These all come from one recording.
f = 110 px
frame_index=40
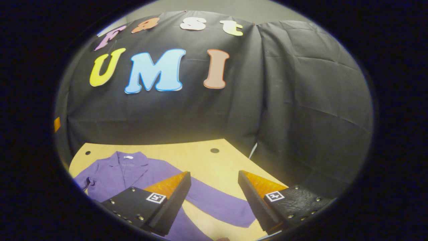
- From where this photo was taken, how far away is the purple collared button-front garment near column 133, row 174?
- Approx. 302mm
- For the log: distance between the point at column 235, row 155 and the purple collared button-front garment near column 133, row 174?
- Approx. 546mm
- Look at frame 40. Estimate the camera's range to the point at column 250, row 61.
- Approx. 653mm
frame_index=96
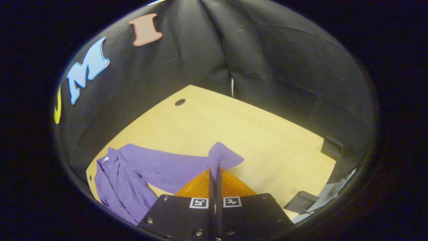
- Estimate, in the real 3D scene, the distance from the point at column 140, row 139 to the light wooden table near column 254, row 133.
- Approx. 406mm
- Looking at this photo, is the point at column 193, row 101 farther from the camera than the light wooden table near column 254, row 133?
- Yep
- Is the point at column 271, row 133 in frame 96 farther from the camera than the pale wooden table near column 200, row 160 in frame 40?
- Nope
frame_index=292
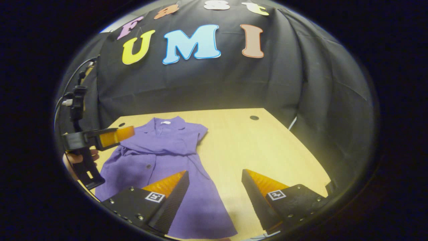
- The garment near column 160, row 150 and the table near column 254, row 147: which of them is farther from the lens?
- The table
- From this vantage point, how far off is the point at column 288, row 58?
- Approx. 478mm
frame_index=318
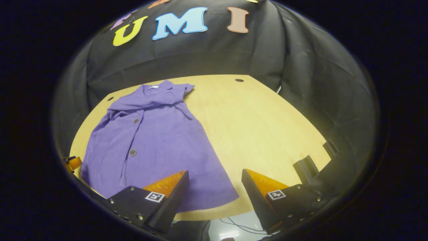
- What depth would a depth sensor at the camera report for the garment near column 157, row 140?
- Approx. 239mm
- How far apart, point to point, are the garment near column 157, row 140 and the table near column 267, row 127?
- Approx. 318mm
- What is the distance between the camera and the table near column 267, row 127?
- Approx. 306mm
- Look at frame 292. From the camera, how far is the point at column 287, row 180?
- Approx. 238mm
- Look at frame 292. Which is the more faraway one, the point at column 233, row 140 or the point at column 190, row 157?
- The point at column 233, row 140
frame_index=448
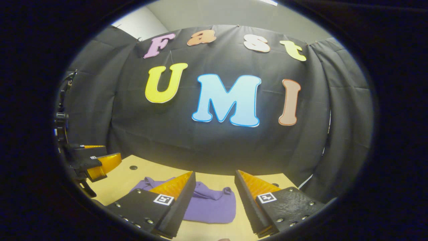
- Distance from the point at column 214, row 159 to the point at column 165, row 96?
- Approx. 511mm
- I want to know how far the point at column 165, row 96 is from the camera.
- Approx. 586mm
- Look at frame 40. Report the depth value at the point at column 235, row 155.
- Approx. 598mm
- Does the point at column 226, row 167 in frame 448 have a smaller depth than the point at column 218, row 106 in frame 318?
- Nope
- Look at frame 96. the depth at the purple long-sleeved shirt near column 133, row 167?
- Approx. 245mm
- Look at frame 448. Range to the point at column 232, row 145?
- Approx. 555mm
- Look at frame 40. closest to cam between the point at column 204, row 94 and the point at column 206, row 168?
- The point at column 206, row 168
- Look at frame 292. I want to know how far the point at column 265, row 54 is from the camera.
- Approx. 504mm
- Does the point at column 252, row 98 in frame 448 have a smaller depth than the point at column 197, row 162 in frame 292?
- Nope
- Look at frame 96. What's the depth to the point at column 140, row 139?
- Approx. 347mm
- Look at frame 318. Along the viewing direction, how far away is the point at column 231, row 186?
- Approx. 171mm
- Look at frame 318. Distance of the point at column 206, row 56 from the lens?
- Approx. 566mm
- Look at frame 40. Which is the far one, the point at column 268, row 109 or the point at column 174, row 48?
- The point at column 268, row 109
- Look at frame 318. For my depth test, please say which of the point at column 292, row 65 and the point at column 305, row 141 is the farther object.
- The point at column 292, row 65
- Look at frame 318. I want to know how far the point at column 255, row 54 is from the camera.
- Approx. 572mm
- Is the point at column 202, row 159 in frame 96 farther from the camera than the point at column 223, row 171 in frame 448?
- Nope
